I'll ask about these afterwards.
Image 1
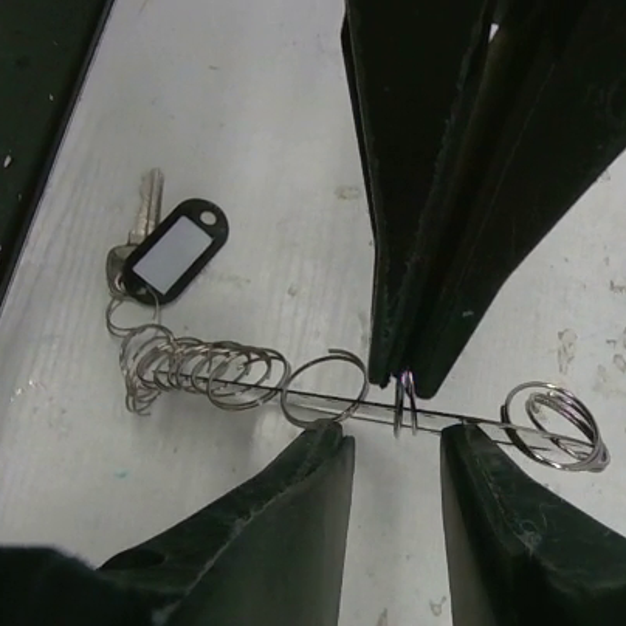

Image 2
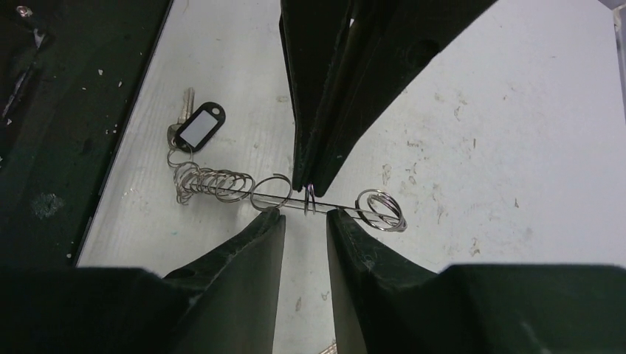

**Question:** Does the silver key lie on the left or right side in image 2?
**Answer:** left

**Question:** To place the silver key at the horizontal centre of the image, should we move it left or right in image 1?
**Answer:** right

